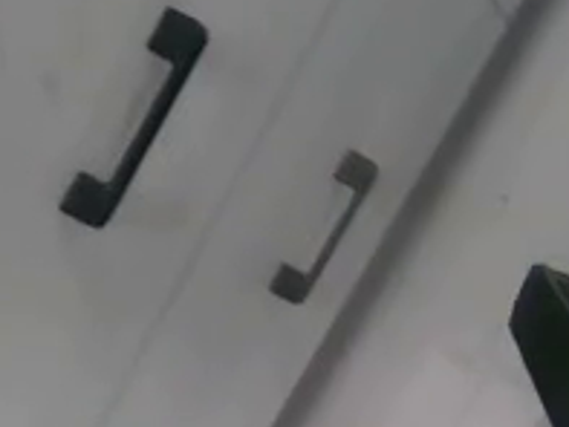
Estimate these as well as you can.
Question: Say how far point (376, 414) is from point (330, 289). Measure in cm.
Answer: 17.9 cm

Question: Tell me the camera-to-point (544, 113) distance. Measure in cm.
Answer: 83.6 cm

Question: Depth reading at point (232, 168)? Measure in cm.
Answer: 53.1 cm

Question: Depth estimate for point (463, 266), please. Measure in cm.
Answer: 82.2 cm

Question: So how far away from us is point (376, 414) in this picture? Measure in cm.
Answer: 81.0 cm

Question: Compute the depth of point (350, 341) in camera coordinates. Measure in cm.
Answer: 83.9 cm

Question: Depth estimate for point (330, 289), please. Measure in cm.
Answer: 68.1 cm

